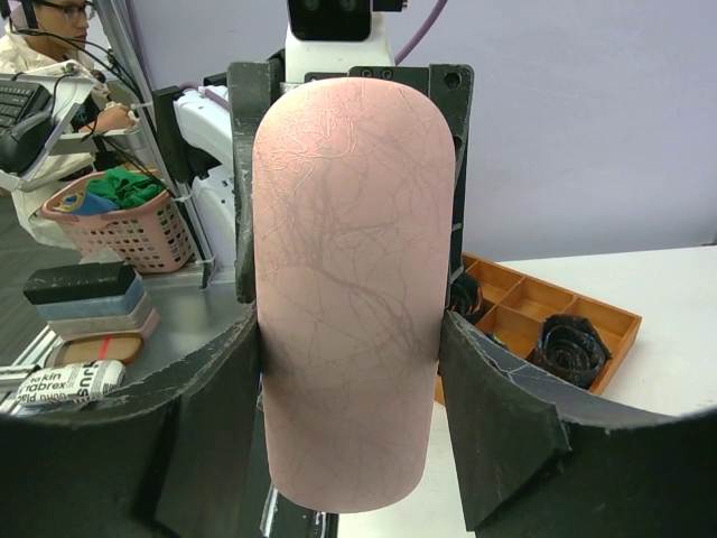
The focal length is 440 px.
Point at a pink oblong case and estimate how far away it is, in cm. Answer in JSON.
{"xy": [354, 156], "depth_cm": 11.5}
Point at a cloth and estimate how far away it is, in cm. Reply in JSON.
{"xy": [130, 189], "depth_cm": 85.2}
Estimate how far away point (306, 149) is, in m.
0.12
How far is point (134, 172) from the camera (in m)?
0.90
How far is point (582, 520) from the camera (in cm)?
6.3
